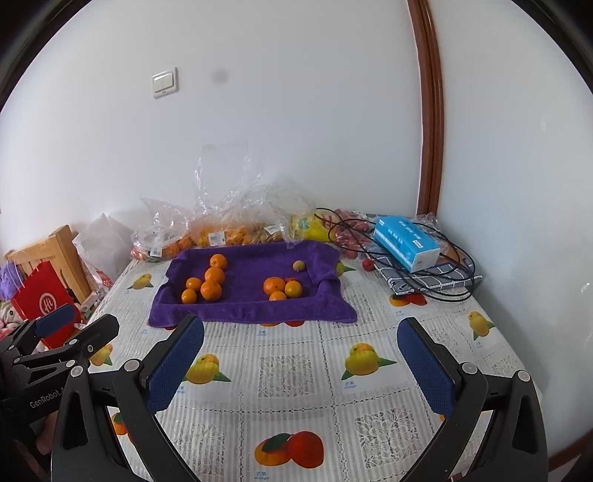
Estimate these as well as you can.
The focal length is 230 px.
(1) From this vantage point, how far off is the spot at pixel (227, 75)?
A) 46.9 cm B) 76.4 cm
Solution: A
(2) So how far away from us is the spot at pixel (354, 183) in this picture?
A) 66.4 cm B) 38.6 cm
Solution: A
(3) So how far away from us is the spot at pixel (304, 156) in this picture?
A) 61.6 cm B) 94.7 cm C) 145.4 cm
Solution: A
(4) Can you tell how far the spot at pixel (403, 397) is from the camera?
A) 12.0 cm B) 6.0 cm C) 23.8 cm
Solution: C
(5) Is the spot at pixel (440, 423) or is the spot at pixel (446, 147) the farther one from the camera?
A) the spot at pixel (440, 423) B) the spot at pixel (446, 147)
Solution: B
(6) Is the spot at pixel (167, 108) less than 20 cm from the camera?
A) Yes B) No
Solution: B
